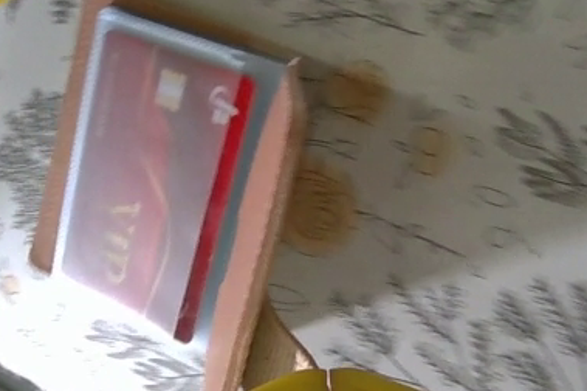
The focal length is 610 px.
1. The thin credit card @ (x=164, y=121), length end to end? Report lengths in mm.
83 mm
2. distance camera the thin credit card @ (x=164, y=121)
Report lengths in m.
0.181 m
